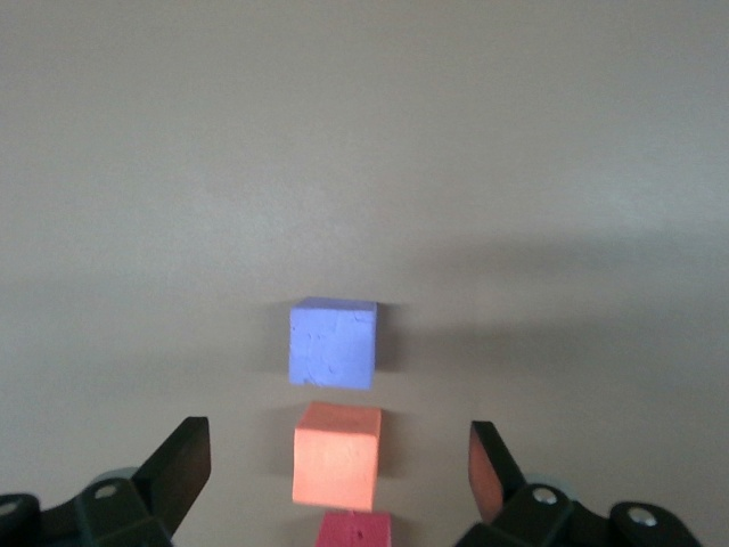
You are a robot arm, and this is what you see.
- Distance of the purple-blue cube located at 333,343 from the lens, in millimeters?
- ~327 mm
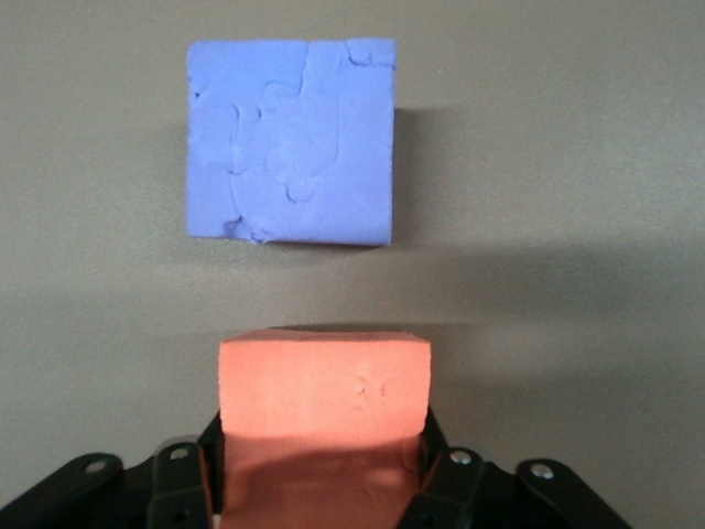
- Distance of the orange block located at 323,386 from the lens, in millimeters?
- ~128 mm
